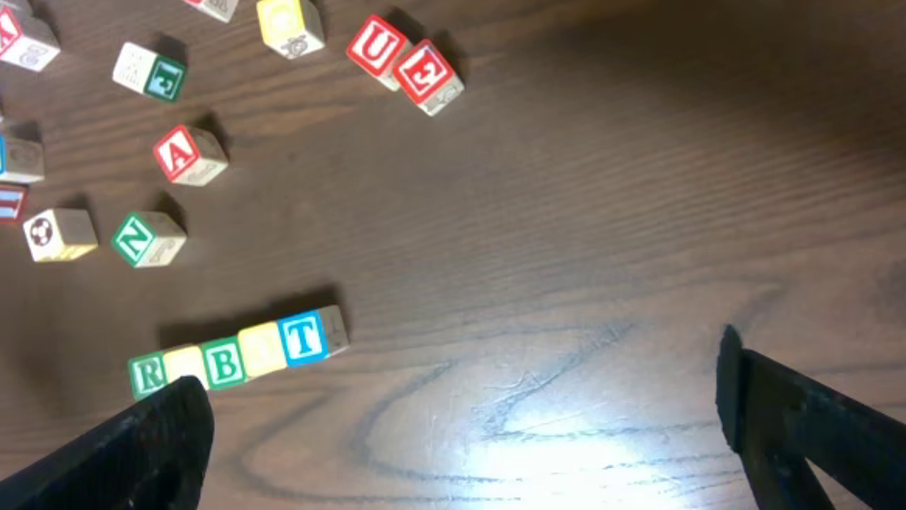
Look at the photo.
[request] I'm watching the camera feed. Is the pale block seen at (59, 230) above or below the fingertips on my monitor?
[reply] above
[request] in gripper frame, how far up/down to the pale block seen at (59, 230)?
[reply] down by 8.1 cm
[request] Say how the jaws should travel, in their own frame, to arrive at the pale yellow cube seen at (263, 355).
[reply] left by 12.1 cm / down by 13.3 cm / forward by 18.2 cm
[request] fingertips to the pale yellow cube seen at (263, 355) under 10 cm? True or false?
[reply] false
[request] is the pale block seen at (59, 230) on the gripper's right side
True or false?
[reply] false
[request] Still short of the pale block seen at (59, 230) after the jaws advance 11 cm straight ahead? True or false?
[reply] true
